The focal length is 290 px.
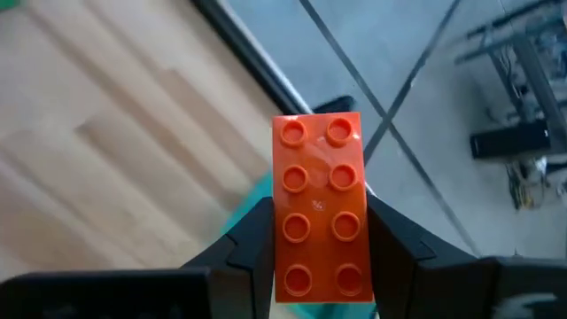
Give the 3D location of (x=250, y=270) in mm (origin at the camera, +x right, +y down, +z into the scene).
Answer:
(-8, 24, 63)

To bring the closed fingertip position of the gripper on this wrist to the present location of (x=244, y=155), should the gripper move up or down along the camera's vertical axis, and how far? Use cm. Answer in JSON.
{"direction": "up", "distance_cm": 2.3}

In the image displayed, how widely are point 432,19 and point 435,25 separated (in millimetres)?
61

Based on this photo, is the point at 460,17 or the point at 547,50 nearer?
the point at 547,50

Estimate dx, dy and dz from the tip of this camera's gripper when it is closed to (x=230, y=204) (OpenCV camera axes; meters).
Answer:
(-0.075, 0.031, 0.211)

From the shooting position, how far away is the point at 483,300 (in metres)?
0.042

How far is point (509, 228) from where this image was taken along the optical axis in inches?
124.68

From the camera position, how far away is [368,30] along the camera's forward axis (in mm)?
2193

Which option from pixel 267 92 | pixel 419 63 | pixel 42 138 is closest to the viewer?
pixel 42 138

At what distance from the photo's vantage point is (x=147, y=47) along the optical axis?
296mm

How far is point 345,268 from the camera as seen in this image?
0.089 metres

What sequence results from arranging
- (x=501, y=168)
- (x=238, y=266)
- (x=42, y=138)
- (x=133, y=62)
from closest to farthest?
(x=238, y=266), (x=42, y=138), (x=133, y=62), (x=501, y=168)

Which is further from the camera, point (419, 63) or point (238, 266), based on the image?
point (419, 63)

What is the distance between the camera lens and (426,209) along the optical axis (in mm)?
2231

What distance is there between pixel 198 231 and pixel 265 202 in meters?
0.220

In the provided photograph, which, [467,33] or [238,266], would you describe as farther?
[467,33]

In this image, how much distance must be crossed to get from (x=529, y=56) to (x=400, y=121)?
162.3 centimetres

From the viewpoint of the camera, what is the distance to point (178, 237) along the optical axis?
282 millimetres

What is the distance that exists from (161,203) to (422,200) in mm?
2268

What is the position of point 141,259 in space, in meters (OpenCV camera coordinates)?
(-0.134, 0.091, 0.260)

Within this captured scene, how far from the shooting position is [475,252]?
102.49 inches

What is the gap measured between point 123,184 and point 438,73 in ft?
10.271

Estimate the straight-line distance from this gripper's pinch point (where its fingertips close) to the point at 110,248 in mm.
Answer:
224

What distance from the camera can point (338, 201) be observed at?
0.095 meters

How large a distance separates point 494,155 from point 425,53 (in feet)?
4.197

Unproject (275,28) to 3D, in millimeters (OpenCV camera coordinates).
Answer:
(-74, -745, 1633)

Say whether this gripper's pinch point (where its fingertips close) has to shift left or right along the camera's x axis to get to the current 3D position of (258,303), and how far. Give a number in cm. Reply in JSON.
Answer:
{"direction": "left", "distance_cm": 1.8}
